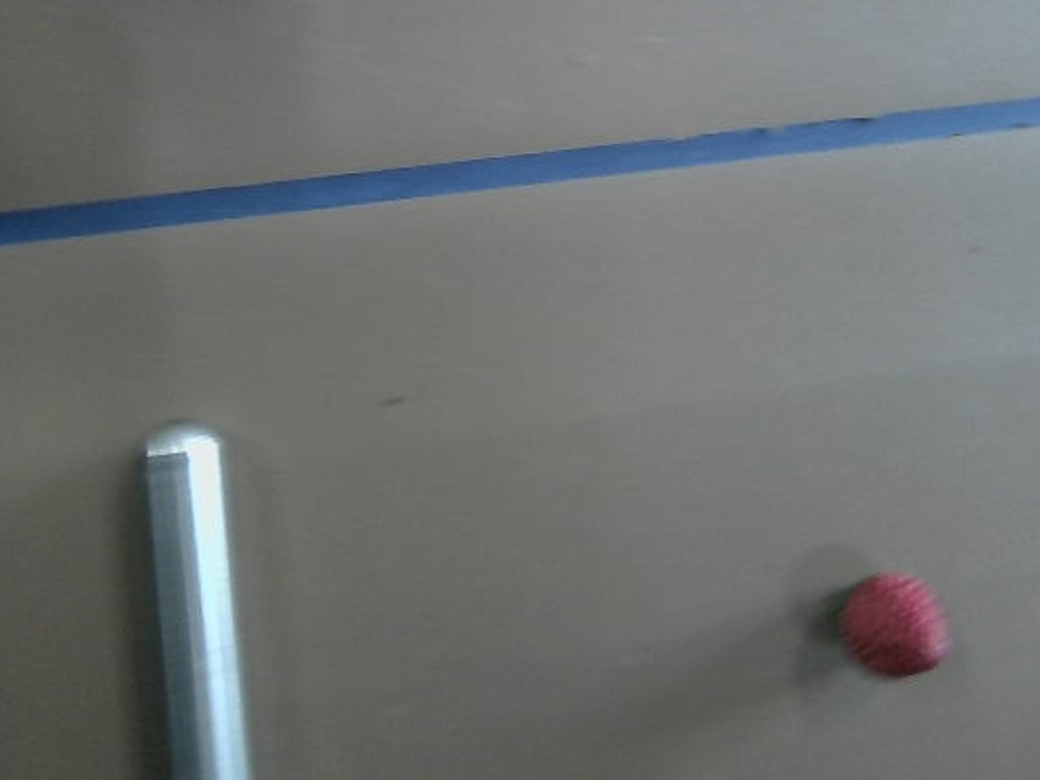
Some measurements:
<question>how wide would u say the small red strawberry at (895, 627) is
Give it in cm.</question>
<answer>3.0 cm</answer>
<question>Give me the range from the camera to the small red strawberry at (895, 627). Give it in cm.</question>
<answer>28.4 cm</answer>
